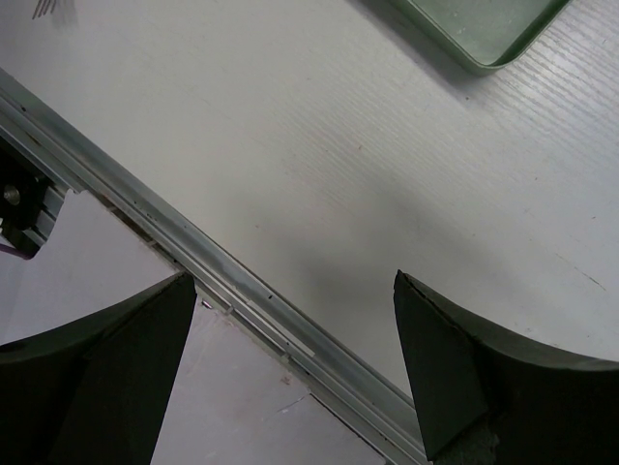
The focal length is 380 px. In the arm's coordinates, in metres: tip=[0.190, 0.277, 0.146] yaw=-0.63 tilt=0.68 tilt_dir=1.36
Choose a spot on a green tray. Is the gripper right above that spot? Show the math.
Green tray: at (485, 34)
Where the gripper would land: (361, 213)
Error right in the picture ~ 0.068 m
Error up in the picture ~ 0.112 m
Picture right, in the arm's axes = (cos(yaw), sin(yaw)) = (cos(-0.63), sin(-0.63)) = (0.808, -0.589)
Picture up, in the arm's axes = (-sin(yaw), cos(yaw)) = (0.589, 0.808)
Move = error right * picture right + error up * picture up = 0.068 * (0.808, -0.589) + 0.112 * (0.589, 0.808) = (0.121, 0.050) m
Target = tip + move = (0.190, 0.277) + (0.121, 0.050) = (0.311, 0.327) m
Length of the move = sqrt(0.121**2 + 0.050**2) = 0.131 m
Lined up (within 0.02 m)? 0.131 >= 0.02, so no
